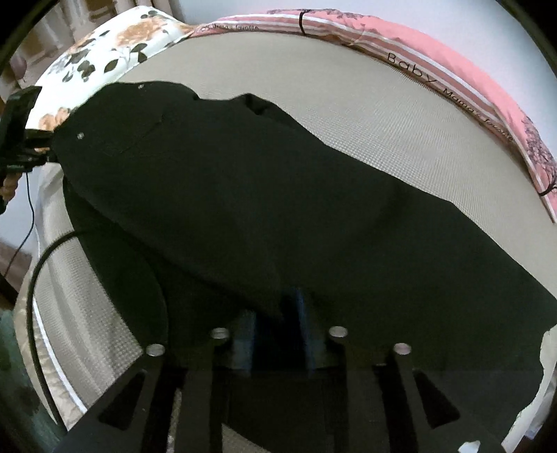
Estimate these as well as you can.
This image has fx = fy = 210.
<question>Does the spot at 180,192 appear closer to the camera than the spot at 335,107 in this picture?</question>
<answer>yes</answer>
<question>Does the spot at 370,239 lie beyond 21 centimetres of the camera?</question>
<answer>no</answer>
<question>Please give distance of the spot at 180,192 from the spot at 235,266. Round it. Spell it out.</question>
<answer>seven centimetres</answer>
<question>Distance from the spot at 370,239 to the spot at 296,219? Round it. Spell it out.</question>
<answer>five centimetres</answer>
